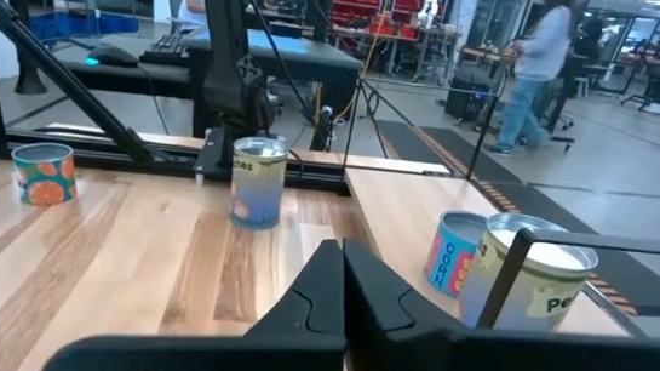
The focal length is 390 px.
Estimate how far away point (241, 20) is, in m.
0.49
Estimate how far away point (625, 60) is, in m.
3.83
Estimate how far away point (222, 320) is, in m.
0.35
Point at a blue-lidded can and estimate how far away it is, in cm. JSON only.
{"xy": [463, 224], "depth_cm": 35.8}
